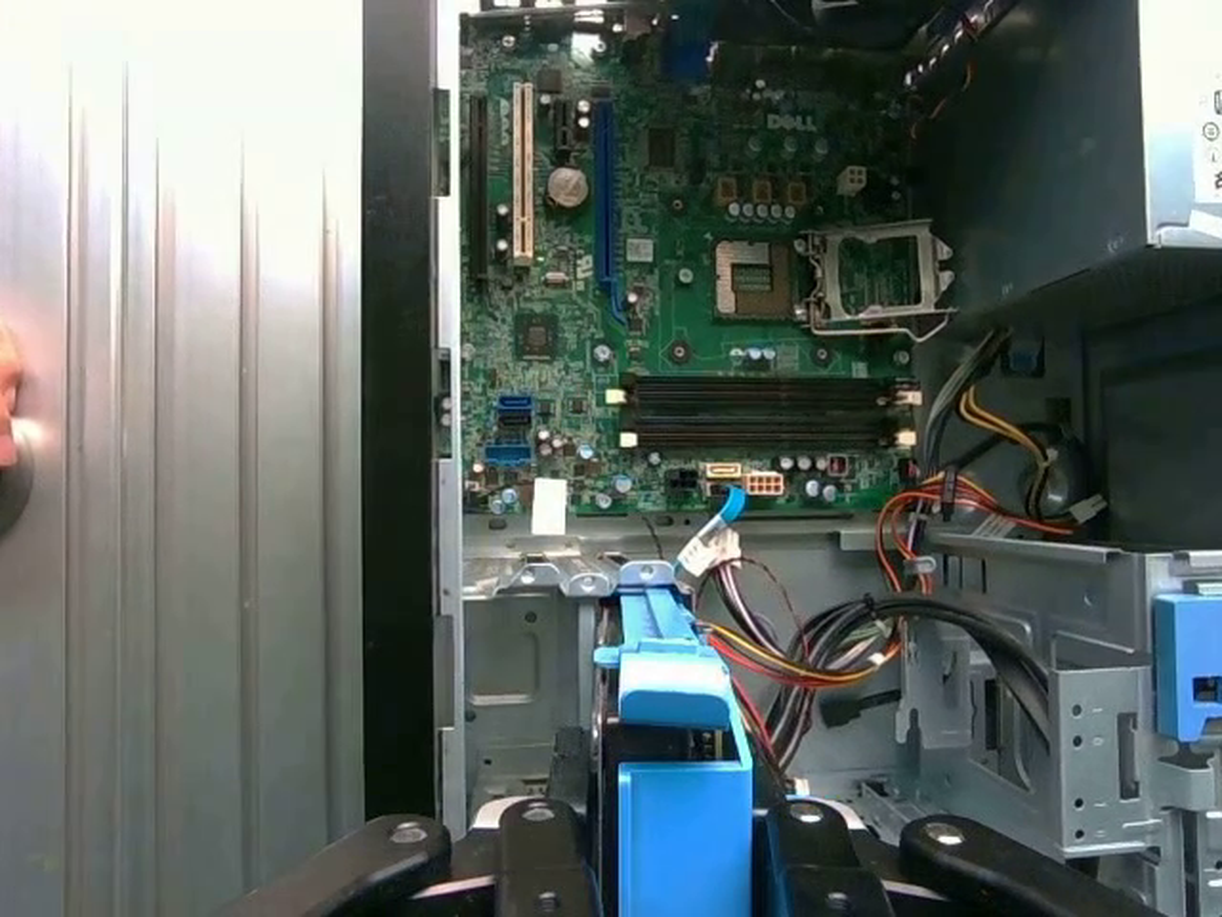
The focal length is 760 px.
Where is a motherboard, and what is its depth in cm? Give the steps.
Location: (697, 253)
Edge pixels: (700, 62), (700, 509)
Apparent size = 509 − 62 = 447 px
Real size ≈ 22.6 cm
Depth = focal length × real size ÷ apparent size = 760 × 22.6 ÷ 447 = 38.4 cm
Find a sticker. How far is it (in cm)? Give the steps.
Location: (548, 511)
Edge pixels: (548, 534), (550, 481)
Apparent size = √((550 − 548)² + (534 − 481)²) = 53 px
Real size ≈ 2.2 cm
Depth = focal length × real size ÷ apparent size = 760 × 2.2 ÷ 53 = 31.5 cm
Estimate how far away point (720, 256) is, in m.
0.380
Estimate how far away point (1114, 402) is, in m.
0.393
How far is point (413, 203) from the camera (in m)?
0.209
